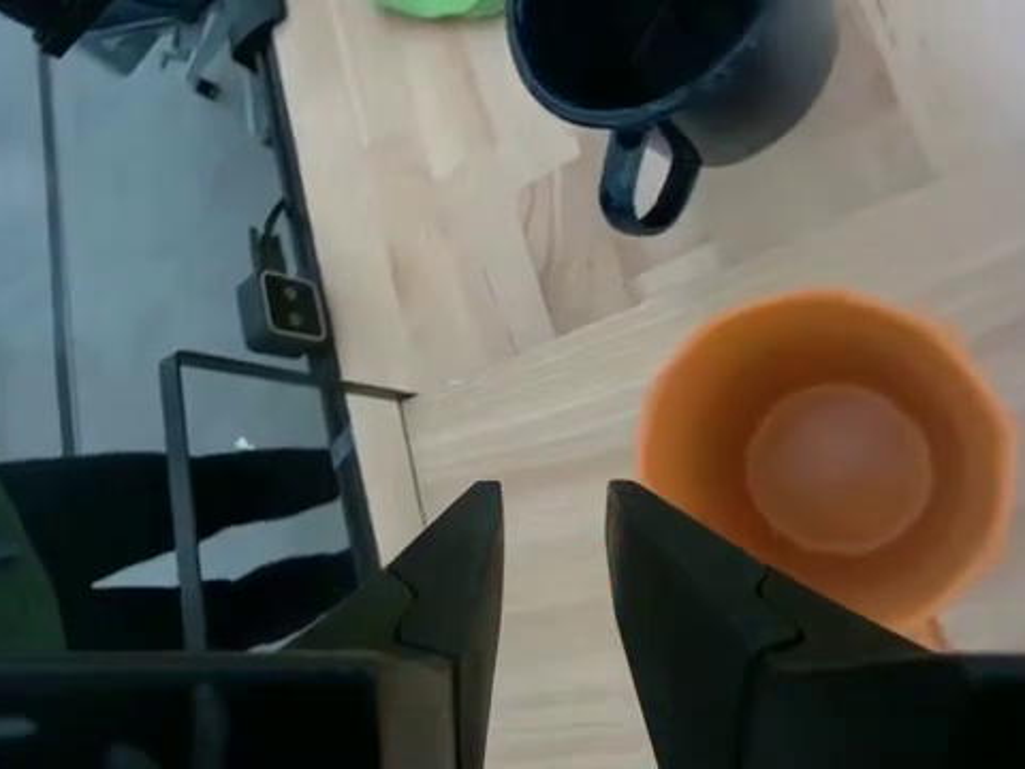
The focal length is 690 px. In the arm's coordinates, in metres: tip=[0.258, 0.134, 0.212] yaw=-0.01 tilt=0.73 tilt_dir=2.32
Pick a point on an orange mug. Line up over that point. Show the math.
Orange mug: at (829, 438)
Where the gripper would land: (773, 497)
Offset right in the picture ≈ 0.020 m
Offset up in the picture ≈ 0.021 m
Picture right, in the arm's axes = (cos(yaw), sin(yaw)) = (cos(-0.01), sin(-0.01)) = (1.000, -0.010)
Picture up, in the arm's axes = (-sin(yaw), cos(yaw)) = (0.010, 1.000)
Move = offset right · picture right + offset up · picture up = 0.020 · (1.000, -0.010) + 0.021 · (0.010, 1.000) = (0.020, 0.021) m
Goal = tip + move = (0.258, 0.134) + (0.020, 0.021) = (0.278, 0.155) m
Length of the move = √(0.020² + 0.021²) = 0.029 m
Lined up before moving (within 0.02 m)? 0.029 ≥ 0.02, so no
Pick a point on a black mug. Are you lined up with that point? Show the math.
Black mug: at (705, 95)
Where the gripper would land: (773, 497)
Offset right in the picture ≈ 0.001 m
Offset up in the picture ≈ 0.120 m
Picture right, in the arm's axes = (cos(yaw), sin(yaw)) = (cos(-0.01), sin(-0.01)) = (1.000, -0.010)
Picture up, in the arm's axes = (-sin(yaw), cos(yaw)) = (0.010, 1.000)
Move = offset right · picture right + offset up · picture up = 0.001 · (1.000, -0.010) + 0.120 · (0.010, 1.000) = (0.002, 0.120) m
Goal = tip + move = (0.258, 0.134) + (0.002, 0.120) = (0.260, 0.254) m
Length of the move = √(0.002² + 0.120²) = 0.120 m
Lined up (within 0.02 m)? 0.120 ≥ 0.02, so no
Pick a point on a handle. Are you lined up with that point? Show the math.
Handle: at (628, 139)
Where the gripper would land: (773, 497)
Offset right in the picture ≈ -0.028 m
Offset up in the picture ≈ 0.119 m
Picture right, in the arm's axes = (cos(yaw), sin(yaw)) = (cos(-0.01), sin(-0.01)) = (1.000, -0.010)
Picture up, in the arm's axes = (-sin(yaw), cos(yaw)) = (0.010, 1.000)
Move = offset right · picture right + offset up · picture up = -0.028 · (1.000, -0.010) + 0.119 · (0.010, 1.000) = (-0.027, 0.119) m
Goal = tip + move = (0.258, 0.134) + (-0.027, 0.119) = (0.231, 0.253) m
Length of the move = √((-0.027)² + 0.119²) = 0.122 m
Lined up (within 0.02 m)? 0.122 ≥ 0.02, so no
